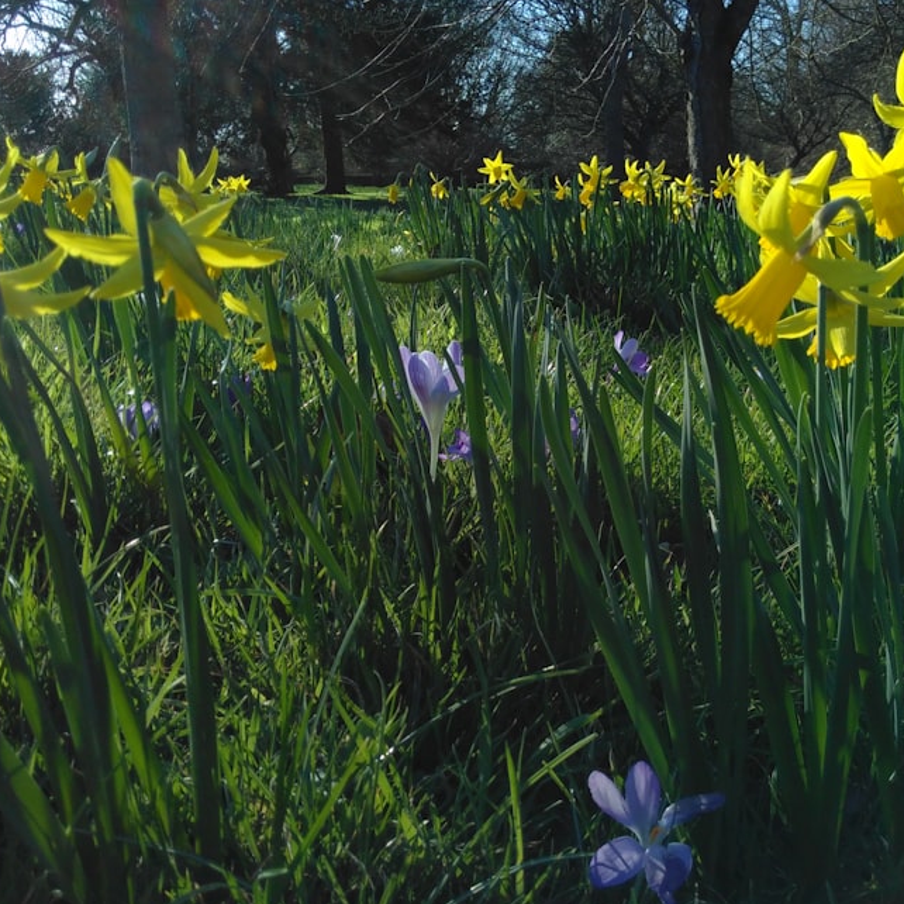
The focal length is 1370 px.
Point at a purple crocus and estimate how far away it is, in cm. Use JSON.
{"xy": [645, 832], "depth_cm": 48.3}
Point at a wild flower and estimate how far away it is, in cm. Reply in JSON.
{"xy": [432, 389], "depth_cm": 71.8}
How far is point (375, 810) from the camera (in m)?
0.501
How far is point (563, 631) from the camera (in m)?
0.622
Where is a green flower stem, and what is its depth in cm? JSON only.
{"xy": [185, 545], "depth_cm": 41.8}
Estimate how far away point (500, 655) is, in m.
0.622
